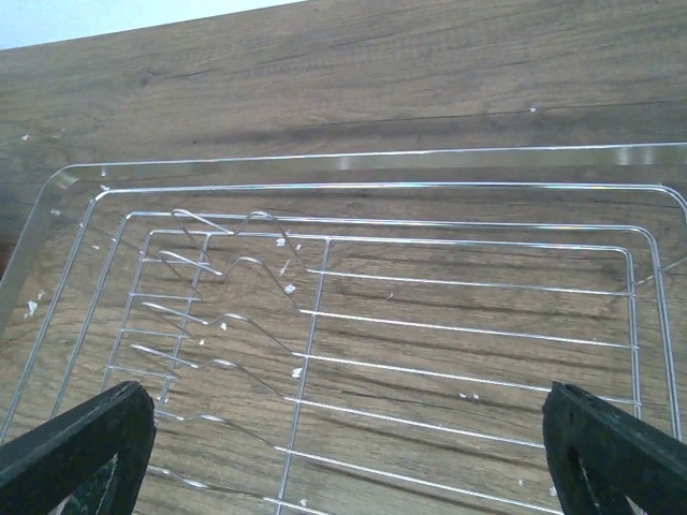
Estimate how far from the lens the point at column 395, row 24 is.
0.408 meters.

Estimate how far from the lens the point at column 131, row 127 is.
0.472 meters.

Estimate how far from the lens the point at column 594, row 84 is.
0.322 meters.

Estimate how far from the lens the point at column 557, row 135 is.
0.316 meters.

